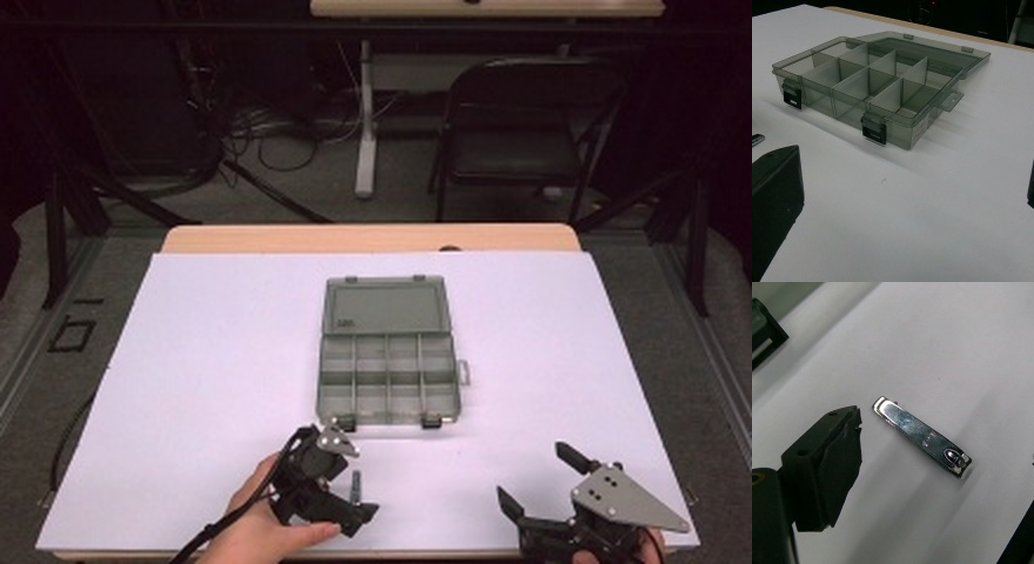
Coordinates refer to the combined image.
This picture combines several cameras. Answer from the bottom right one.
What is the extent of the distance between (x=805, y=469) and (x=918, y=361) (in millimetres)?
91

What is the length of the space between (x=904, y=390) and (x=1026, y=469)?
0.079 meters

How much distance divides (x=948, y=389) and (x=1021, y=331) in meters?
0.062

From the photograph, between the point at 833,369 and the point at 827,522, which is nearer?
the point at 827,522

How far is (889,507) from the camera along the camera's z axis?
0.408ft

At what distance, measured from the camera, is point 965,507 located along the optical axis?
0.410 feet

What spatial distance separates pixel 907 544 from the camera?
121mm

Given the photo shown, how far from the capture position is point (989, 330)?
0.480 ft

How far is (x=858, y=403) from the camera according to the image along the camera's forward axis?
135 mm

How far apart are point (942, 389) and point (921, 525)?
0.233 ft

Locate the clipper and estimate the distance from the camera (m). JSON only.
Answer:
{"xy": [921, 436], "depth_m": 0.125}

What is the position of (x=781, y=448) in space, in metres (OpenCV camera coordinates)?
(-0.052, 0.012, 0.129)

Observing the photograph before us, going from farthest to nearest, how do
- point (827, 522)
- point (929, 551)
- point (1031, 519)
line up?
point (1031, 519), point (929, 551), point (827, 522)

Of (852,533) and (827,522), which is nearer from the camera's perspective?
(827,522)

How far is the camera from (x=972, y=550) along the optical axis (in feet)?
0.396

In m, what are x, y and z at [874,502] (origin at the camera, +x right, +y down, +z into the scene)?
(-0.008, 0.038, 0.125)

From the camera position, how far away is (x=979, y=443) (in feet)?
0.433

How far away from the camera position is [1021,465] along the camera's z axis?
13.0 cm
